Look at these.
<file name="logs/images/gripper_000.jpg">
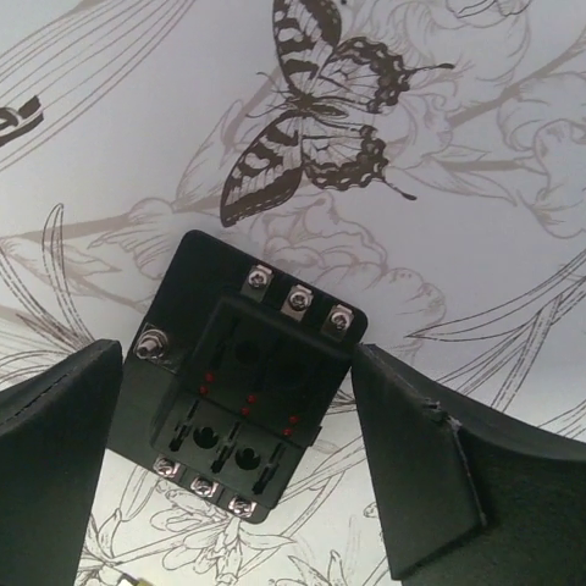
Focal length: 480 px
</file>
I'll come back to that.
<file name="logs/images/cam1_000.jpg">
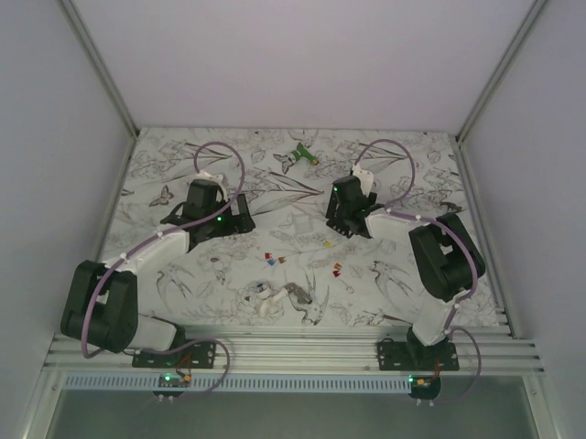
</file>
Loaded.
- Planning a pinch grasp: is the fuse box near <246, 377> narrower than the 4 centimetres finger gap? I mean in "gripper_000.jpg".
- no
